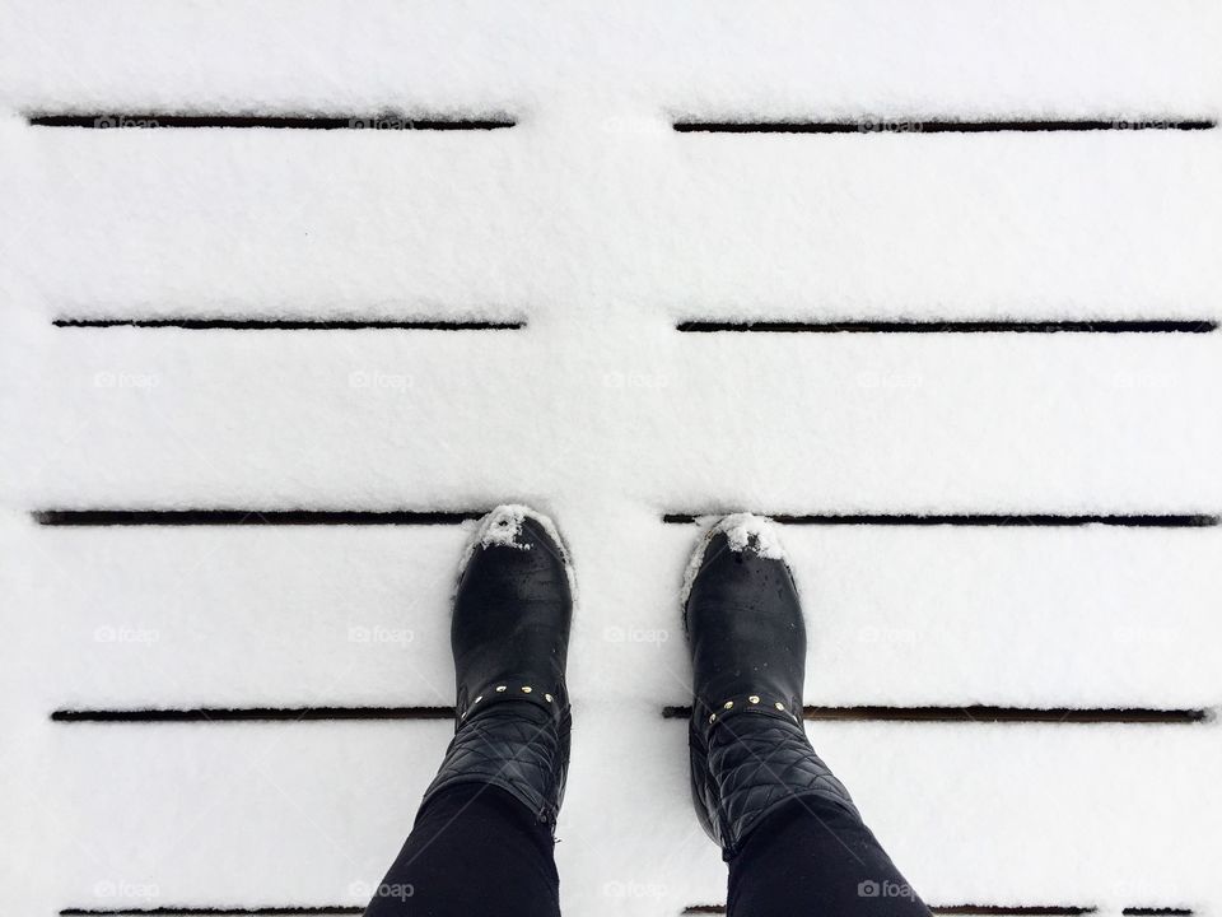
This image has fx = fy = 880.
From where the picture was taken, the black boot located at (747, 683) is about 70.3 cm away.
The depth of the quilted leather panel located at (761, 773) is 64.5 cm.
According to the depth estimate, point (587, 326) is 71.4 cm from the camera.
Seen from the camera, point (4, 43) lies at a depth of 70.9 cm.
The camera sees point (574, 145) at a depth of 71.2 cm.
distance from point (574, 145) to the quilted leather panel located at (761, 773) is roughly 50.9 cm
